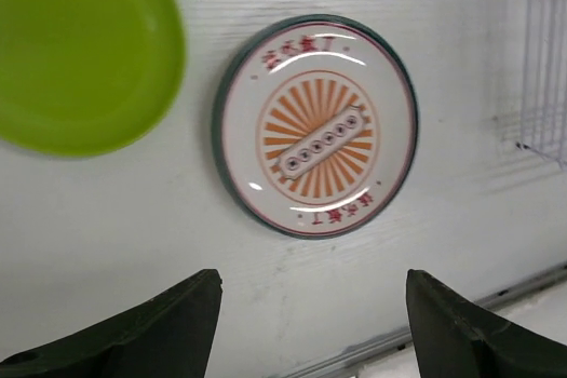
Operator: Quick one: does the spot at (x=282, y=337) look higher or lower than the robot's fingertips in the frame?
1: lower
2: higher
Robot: 1: lower
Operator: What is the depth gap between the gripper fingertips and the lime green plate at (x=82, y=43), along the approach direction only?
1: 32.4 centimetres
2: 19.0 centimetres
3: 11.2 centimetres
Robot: 2: 19.0 centimetres
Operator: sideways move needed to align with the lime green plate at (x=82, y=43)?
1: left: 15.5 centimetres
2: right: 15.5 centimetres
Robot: 1: left: 15.5 centimetres
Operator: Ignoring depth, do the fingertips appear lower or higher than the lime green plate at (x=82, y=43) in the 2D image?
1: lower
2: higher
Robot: 1: lower
